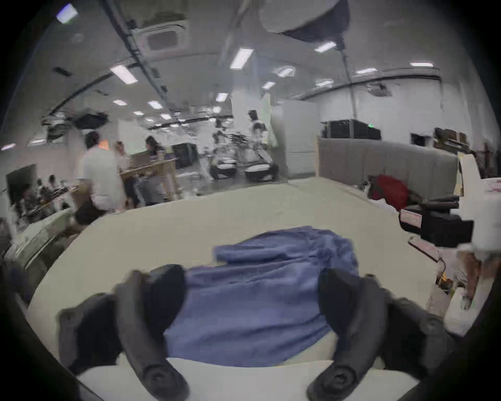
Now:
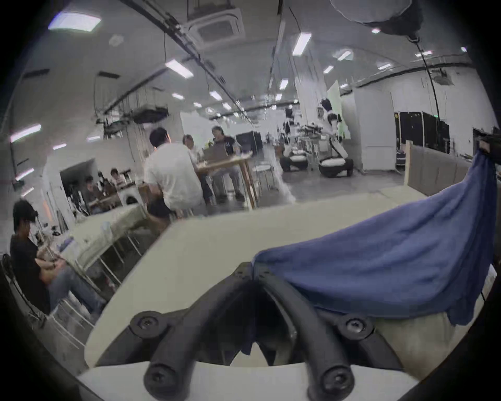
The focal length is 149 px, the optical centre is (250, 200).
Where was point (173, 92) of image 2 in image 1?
[115, 98]
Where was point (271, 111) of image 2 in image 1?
[210, 123]
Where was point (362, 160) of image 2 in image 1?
[287, 165]
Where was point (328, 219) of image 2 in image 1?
[223, 204]
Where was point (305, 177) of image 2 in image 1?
[232, 183]
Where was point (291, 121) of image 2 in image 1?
[220, 130]
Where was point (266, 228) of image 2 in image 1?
[165, 216]
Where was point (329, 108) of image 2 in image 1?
[255, 117]
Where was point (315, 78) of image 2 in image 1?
[252, 92]
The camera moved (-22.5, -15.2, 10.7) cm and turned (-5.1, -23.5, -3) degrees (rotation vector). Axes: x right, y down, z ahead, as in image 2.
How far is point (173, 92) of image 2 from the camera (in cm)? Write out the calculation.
Same point in image 1: (115, 98)
Lens distortion: too large to triangulate
Depth by eye ~ 530.5 cm
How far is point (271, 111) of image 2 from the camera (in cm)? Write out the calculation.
Same point in image 1: (210, 123)
Lens distortion: too large to triangulate
Depth by eye ~ 640.6 cm
